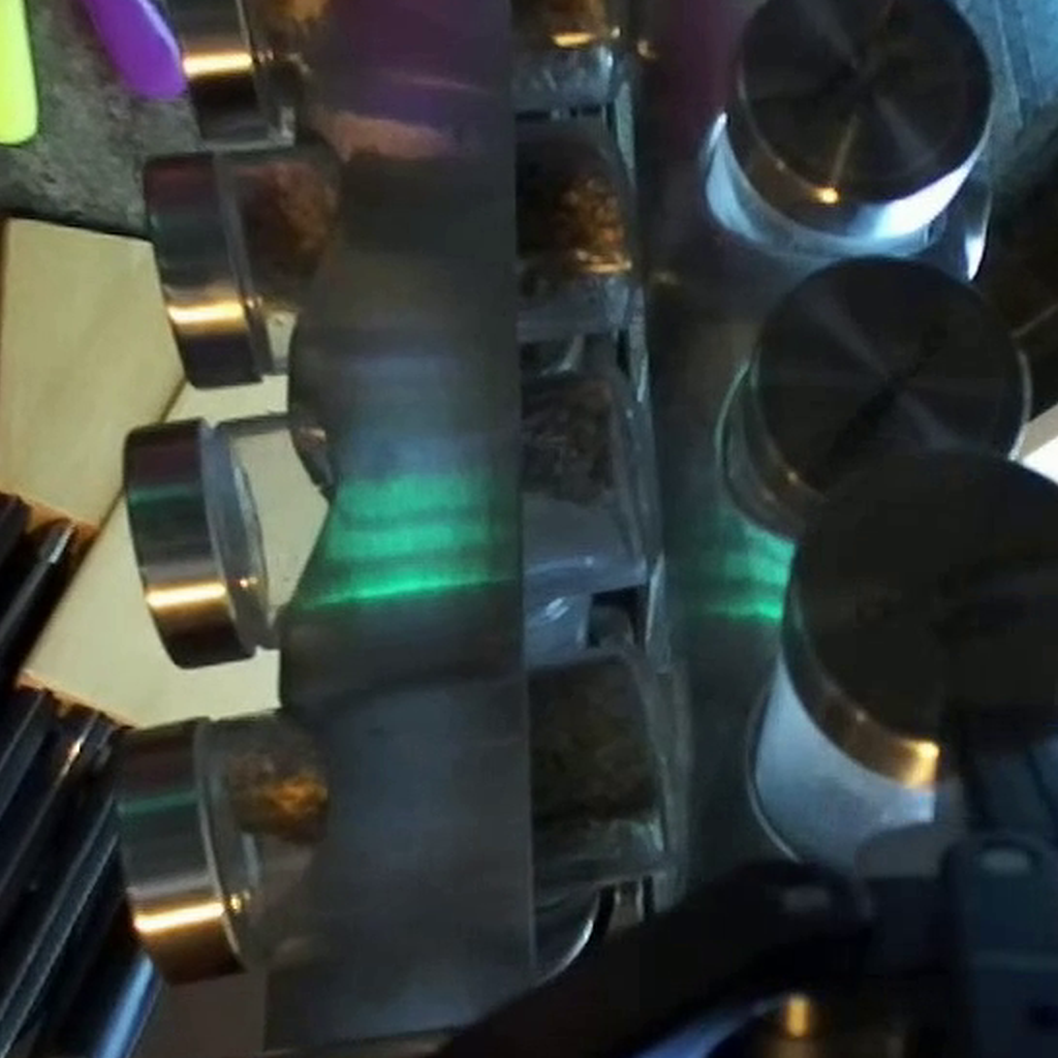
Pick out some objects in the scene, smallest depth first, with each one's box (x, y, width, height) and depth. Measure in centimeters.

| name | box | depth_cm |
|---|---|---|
| glass spice jar | [719, 258, 312, 281] | 22.6 |
| glass spice jar | [112, 643, 558, 339] | 23.2 |
| glass spice jar | [124, 415, 205, 254] | 25.2 |
| glass spice jar | [141, 141, 200, 247] | 26.8 |
| glass spice jar | [519, 358, 132, 249] | 28.3 |
| glass spice jar | [515, 118, 123, 225] | 28.9 |

